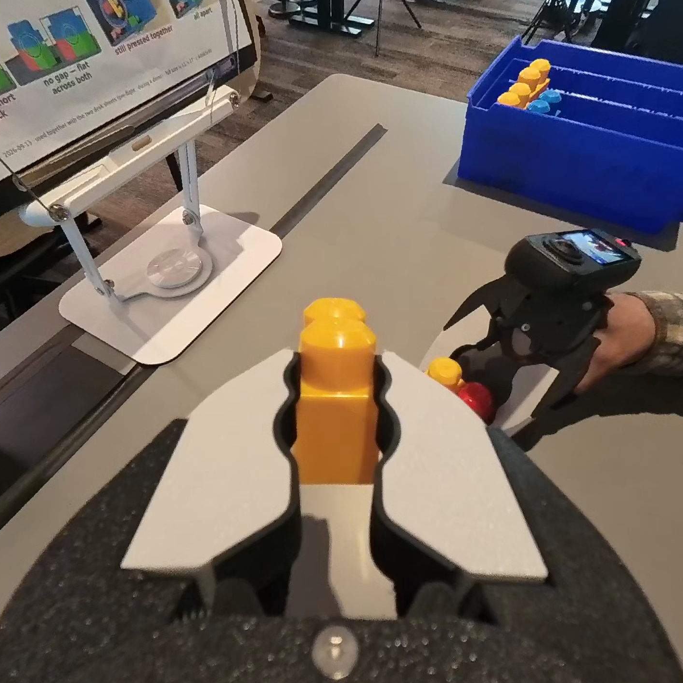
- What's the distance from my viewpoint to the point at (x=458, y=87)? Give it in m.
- 2.452 metres from the camera.
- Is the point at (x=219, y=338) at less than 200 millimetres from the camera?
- no
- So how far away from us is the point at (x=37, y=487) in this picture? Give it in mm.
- That's 312 millimetres.
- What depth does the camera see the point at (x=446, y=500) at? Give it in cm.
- 7.2 centimetres, roughly.
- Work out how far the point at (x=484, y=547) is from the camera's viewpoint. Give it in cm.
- It's roughly 6.3 centimetres from the lens.
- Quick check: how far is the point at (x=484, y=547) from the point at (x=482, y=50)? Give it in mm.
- Looks like 3401 millimetres.
